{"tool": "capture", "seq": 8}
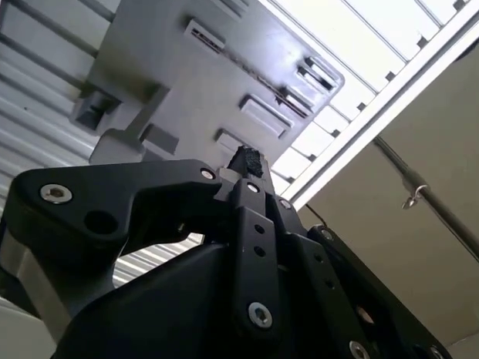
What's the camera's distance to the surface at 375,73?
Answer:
31.2 centimeters
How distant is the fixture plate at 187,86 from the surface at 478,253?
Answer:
40.4 centimeters
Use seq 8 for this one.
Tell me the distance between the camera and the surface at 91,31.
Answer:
28.7 centimeters
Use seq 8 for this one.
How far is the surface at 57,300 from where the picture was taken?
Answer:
6.0 centimeters
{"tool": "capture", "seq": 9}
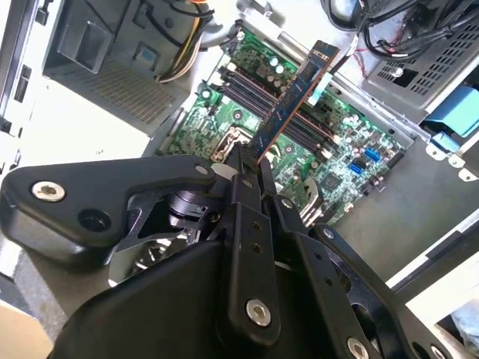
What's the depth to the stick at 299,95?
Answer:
13.8 centimeters
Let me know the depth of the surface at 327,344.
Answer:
6.5 centimeters
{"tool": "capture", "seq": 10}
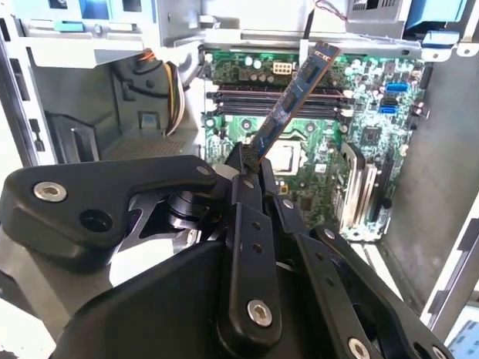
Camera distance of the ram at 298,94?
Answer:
14.0 centimeters
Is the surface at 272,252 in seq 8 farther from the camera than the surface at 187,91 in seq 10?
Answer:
no
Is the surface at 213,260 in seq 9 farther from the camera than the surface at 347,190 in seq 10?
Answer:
no
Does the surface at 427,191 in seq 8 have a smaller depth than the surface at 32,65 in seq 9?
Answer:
no
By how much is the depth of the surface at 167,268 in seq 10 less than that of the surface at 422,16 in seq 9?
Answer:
21.5 centimeters
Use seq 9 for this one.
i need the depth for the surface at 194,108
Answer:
35.8 centimeters
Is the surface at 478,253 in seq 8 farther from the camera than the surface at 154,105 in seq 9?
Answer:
yes
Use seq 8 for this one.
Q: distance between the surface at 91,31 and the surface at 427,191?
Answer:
49.8 centimeters
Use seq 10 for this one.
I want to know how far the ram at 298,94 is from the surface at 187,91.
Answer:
24.1 centimeters
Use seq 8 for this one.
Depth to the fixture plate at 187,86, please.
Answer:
31.0 centimeters
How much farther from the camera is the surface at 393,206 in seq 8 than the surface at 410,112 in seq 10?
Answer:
109.3 centimeters
